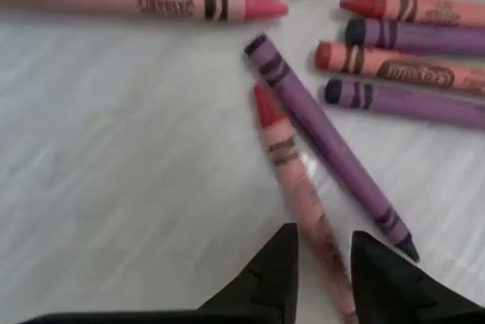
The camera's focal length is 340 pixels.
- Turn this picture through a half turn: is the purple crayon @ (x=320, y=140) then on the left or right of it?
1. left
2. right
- 1
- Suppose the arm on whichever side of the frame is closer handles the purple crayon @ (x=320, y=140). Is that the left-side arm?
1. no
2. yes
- 1
